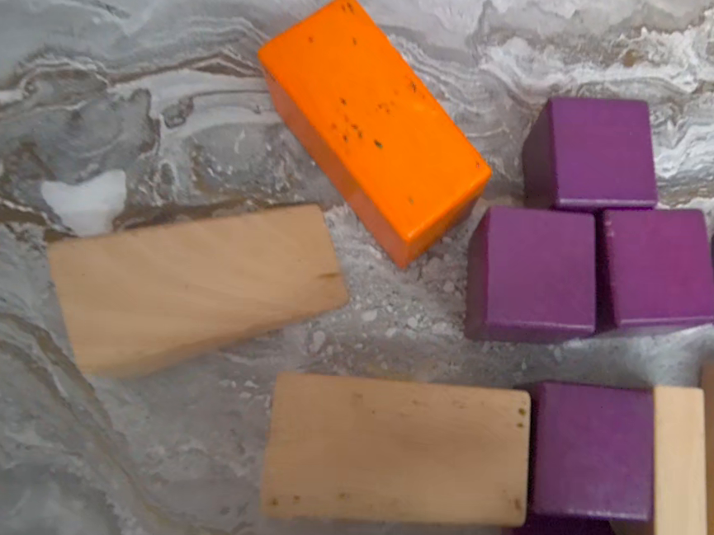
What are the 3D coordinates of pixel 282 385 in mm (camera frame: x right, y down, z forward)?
(-15, 25, 130)

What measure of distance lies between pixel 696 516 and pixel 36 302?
179mm

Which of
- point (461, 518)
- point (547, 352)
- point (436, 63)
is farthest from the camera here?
point (436, 63)

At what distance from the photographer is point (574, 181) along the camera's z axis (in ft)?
0.453

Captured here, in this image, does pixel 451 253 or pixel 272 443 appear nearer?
pixel 272 443

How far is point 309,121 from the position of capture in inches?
5.70

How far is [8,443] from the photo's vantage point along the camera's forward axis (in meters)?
0.159

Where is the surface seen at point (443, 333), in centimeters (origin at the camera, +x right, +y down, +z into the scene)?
(2.6, 1.8, 16.0)

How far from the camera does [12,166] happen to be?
17.6 cm

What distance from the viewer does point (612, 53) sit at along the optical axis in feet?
0.585

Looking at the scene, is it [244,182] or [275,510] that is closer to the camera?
[275,510]

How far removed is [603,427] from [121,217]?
0.457 feet

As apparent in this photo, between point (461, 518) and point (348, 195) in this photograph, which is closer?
point (461, 518)

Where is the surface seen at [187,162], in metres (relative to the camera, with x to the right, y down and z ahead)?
(-0.046, -0.027, 0.174)

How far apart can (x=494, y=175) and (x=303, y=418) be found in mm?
90

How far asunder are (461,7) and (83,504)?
0.173 m

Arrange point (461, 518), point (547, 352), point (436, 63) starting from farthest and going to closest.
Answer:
point (436, 63)
point (547, 352)
point (461, 518)

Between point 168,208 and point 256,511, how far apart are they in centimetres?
8.2

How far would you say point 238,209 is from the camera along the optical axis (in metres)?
0.171

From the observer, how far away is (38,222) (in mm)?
172

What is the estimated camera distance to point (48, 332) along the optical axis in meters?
0.165

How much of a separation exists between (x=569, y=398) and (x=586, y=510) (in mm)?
25

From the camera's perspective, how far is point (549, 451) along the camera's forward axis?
0.124 meters
